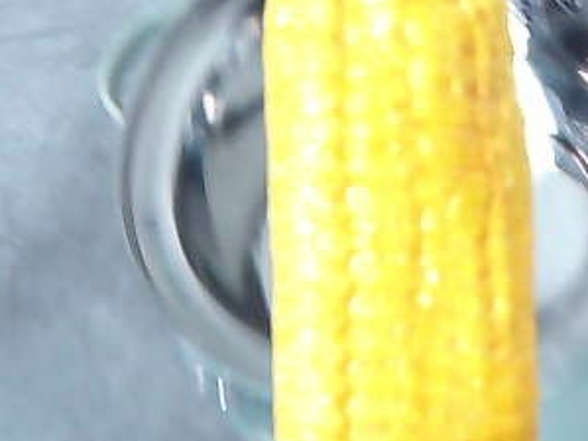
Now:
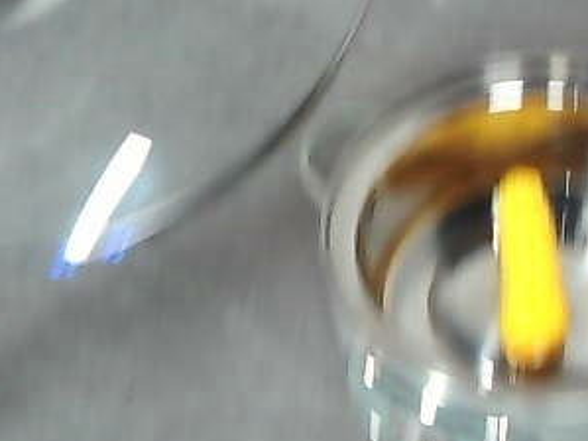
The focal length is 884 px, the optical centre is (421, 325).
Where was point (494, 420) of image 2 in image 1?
hidden
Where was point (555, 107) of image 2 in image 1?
out of view
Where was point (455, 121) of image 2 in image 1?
hidden
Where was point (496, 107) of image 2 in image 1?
out of view
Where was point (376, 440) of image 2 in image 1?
out of view
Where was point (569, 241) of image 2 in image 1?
hidden
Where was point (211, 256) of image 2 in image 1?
[70, 248]
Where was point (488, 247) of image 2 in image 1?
hidden
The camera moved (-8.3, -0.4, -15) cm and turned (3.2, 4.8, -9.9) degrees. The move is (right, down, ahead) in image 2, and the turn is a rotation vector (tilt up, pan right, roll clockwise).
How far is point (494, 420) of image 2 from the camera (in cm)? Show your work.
Same point in image 1: hidden, so can't triangulate
Estimated depth ≈ 43.8 cm
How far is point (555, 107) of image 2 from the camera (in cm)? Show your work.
Same point in image 1: out of view, so can't triangulate
Estimated depth ≈ 53.4 cm
